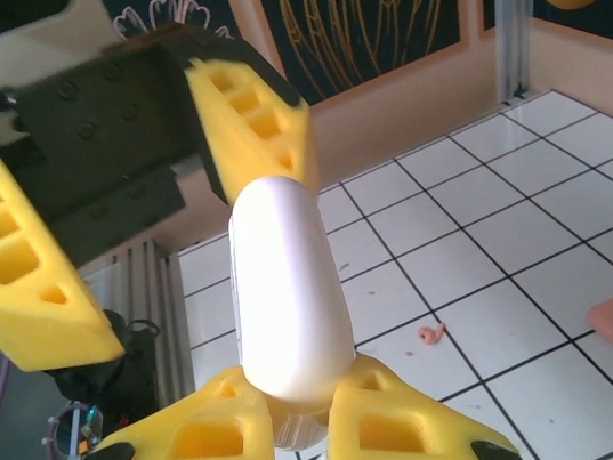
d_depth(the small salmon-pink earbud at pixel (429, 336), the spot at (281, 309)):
41.5 cm
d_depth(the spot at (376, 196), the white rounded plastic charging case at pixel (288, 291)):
62.7 cm
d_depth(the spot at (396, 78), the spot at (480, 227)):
17.3 cm
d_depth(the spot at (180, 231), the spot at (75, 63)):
64.7 cm
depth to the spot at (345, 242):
65.9 cm
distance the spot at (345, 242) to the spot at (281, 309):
57.9 cm
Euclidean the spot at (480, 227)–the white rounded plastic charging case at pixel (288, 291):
57.2 cm
